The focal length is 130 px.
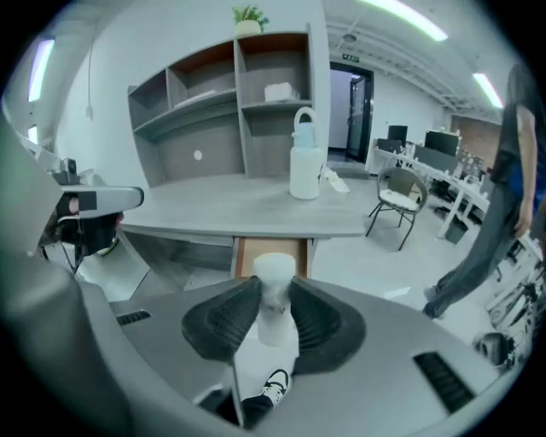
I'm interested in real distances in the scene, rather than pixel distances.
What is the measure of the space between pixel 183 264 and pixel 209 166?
59.1 centimetres

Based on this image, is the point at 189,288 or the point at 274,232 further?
the point at 189,288

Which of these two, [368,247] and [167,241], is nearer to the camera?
[167,241]

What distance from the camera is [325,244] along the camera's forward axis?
3.614 ft

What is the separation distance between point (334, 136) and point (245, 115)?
3272 millimetres

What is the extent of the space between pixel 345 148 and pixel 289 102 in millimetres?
3434

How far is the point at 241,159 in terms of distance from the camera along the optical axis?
0.561 metres

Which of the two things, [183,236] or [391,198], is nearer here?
[183,236]

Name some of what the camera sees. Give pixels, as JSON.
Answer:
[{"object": "small white cylinder", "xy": [275, 270]}]

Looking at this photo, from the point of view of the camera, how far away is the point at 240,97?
0.332 meters

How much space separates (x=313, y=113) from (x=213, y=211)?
316mm

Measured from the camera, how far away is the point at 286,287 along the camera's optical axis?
105 mm

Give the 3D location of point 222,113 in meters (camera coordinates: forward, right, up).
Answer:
(0.446, -0.222, 0.443)

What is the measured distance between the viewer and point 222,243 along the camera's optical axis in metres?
0.319

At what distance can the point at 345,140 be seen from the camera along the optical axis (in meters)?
2.743

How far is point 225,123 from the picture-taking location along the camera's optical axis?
1.566ft

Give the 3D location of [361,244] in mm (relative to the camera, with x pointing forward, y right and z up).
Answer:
(1068, 822, -268)

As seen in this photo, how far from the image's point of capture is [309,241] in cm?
28.9
